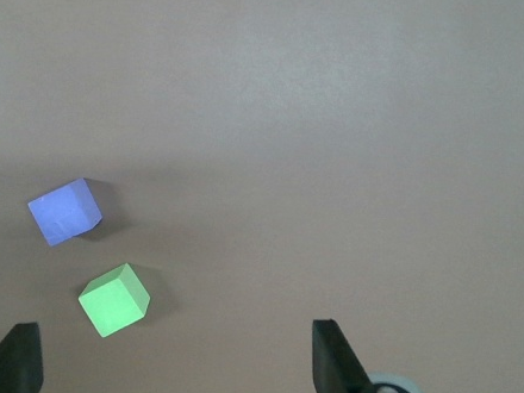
the purple block at 67,211 forward distance from tips along the gripper's axis = 38.7 centimetres
axial distance tip to the green cube = 38.3 centimetres
L/R of the purple block at 67,211 w.r.t. gripper = Left
side shift to align with the green cube = Left by 10.0 centimetres
